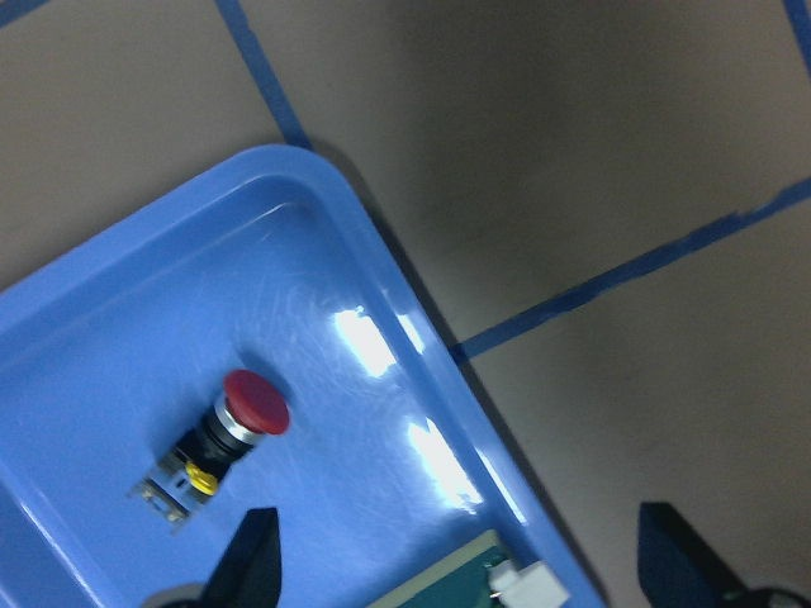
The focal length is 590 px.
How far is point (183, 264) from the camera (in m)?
0.291
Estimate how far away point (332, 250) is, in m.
0.289
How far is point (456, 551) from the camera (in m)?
0.314
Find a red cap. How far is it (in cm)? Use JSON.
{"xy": [257, 405], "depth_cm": 27.5}
